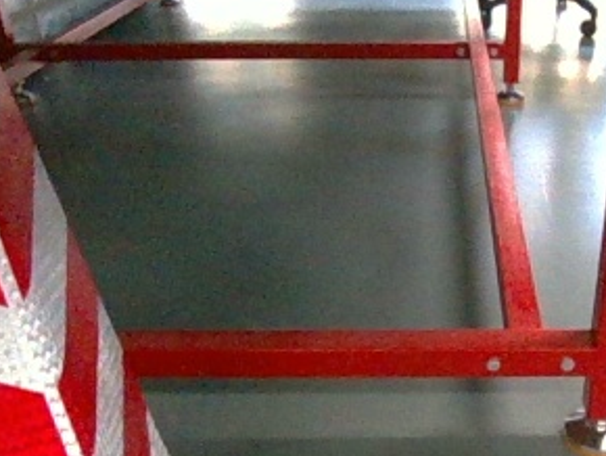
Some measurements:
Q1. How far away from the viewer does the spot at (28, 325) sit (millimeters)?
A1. About 576 millimeters from the camera.

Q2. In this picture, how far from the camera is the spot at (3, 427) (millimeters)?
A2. Close to 590 millimeters.

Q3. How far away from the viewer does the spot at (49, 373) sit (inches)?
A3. It's roughly 23.1 inches from the lens.

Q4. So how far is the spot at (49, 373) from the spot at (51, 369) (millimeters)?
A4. 3 millimeters or so.

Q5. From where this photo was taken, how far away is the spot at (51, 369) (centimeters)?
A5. Its depth is about 58.9 centimeters.

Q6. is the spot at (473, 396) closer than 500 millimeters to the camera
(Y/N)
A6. N.

